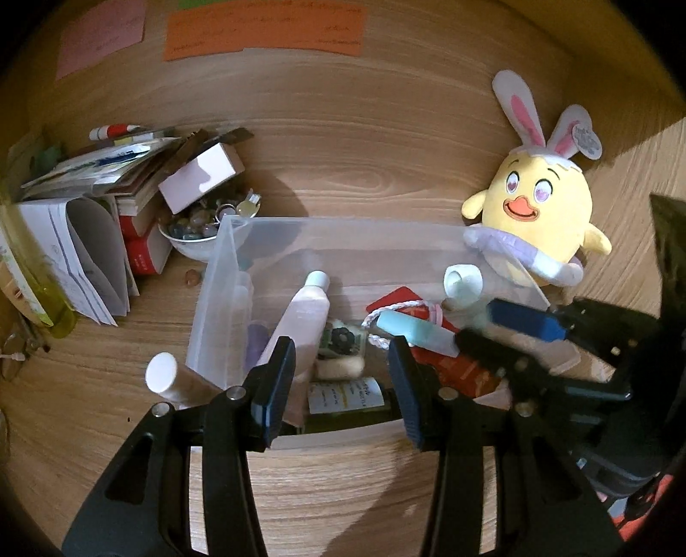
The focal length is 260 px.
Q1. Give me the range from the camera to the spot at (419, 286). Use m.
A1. Around 0.270 m.

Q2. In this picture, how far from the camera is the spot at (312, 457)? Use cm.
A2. The camera is 14.4 cm from the spot at (312, 457).

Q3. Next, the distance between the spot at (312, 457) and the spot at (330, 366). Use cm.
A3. They're about 6.6 cm apart.

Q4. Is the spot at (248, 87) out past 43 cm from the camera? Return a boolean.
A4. False

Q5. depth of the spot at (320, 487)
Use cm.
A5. That's 12.9 cm.

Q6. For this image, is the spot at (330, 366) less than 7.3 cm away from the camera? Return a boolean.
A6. False

